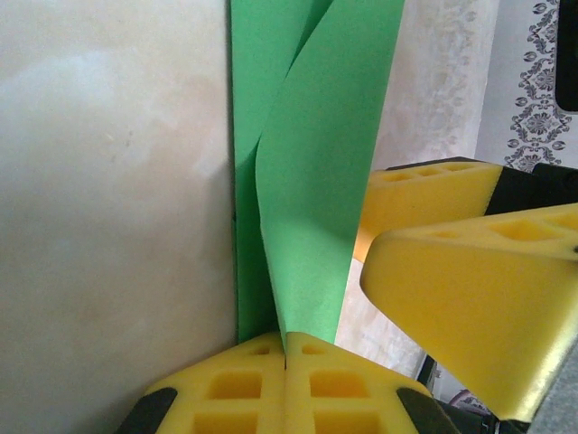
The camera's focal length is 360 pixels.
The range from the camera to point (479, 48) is 36 cm.
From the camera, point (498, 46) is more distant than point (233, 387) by 43 cm.
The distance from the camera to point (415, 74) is 18 cm.
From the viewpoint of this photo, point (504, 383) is 6 cm away.
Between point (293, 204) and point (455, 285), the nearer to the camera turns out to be point (455, 285).
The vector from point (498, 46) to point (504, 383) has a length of 58 cm.
